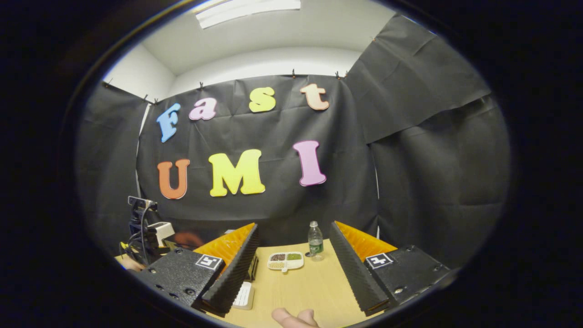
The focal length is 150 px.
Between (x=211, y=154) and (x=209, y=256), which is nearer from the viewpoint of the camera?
(x=209, y=256)

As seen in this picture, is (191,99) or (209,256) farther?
(191,99)

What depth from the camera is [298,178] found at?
0.882 meters

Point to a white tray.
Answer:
[243,294]

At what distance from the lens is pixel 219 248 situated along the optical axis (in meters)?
0.086

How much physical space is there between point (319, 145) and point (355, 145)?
0.841 ft

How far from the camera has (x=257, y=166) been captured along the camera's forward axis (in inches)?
34.82

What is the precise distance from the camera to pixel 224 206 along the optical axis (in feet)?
2.656

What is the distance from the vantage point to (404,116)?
533 millimetres

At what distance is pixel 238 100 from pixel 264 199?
82.1cm

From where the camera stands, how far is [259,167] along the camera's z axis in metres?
0.884

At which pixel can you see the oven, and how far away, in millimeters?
[253,272], 402 millimeters

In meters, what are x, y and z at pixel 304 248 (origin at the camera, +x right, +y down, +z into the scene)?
(0.061, 0.476, 0.649)

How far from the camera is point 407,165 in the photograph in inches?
22.92

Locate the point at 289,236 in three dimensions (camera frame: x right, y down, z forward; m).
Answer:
(-0.016, 0.486, 0.819)

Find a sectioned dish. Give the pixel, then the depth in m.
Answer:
(284, 262), 0.512 m

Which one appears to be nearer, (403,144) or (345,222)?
(403,144)

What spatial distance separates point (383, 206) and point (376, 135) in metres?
0.508

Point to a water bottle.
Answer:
(314, 241)

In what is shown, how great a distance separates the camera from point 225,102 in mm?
938

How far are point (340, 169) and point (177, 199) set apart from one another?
3.692 feet
